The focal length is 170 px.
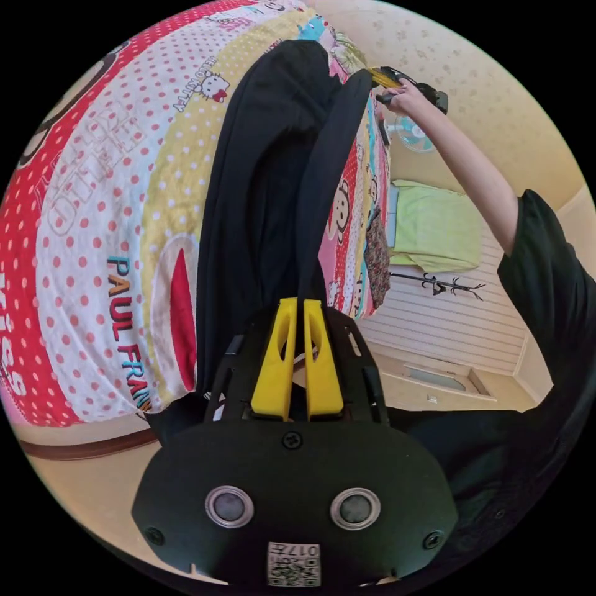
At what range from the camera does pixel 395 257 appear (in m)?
1.706

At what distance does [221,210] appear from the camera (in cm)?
16.3

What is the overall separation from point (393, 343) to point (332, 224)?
2161mm

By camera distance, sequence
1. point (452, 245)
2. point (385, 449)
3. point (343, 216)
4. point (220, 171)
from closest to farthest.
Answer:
point (385, 449) < point (220, 171) < point (343, 216) < point (452, 245)

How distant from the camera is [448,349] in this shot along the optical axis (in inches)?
65.69

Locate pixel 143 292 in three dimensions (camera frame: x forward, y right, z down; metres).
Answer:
(0.125, -0.145, -0.011)

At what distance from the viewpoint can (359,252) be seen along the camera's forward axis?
65.3 cm

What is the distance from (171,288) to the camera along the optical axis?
149 millimetres

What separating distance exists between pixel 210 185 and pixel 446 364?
2698 mm

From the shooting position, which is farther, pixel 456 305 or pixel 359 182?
pixel 456 305

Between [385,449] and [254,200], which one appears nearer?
[385,449]

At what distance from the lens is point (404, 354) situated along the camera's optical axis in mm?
2039

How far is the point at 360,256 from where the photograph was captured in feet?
2.238

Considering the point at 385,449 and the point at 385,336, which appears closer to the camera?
the point at 385,449

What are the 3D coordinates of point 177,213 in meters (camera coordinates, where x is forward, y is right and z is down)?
(0.137, -0.123, -0.092)

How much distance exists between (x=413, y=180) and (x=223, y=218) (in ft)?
7.094

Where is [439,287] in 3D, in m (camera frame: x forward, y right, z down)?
(1.541, 1.522, -0.190)

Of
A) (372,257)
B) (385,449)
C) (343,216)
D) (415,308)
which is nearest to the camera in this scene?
(385,449)

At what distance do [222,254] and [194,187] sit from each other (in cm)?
8.3

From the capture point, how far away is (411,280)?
1805mm

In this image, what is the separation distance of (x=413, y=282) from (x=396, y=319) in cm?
50.6

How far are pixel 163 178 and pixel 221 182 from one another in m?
0.063

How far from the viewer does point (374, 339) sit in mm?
2248
